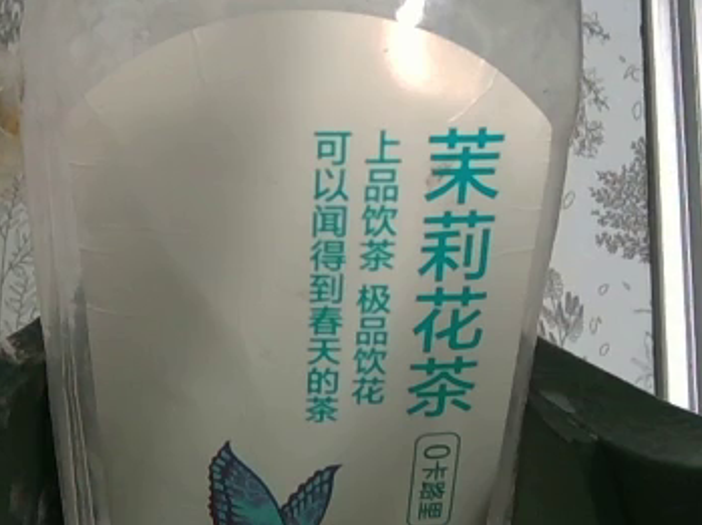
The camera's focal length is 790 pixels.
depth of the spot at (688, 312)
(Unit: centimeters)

34.5

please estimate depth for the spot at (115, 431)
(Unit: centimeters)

7.9

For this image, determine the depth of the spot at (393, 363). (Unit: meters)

0.075

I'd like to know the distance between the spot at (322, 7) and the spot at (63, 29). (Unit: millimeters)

24

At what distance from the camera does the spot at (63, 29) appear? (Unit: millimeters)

68

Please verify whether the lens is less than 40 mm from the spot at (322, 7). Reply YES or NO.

NO

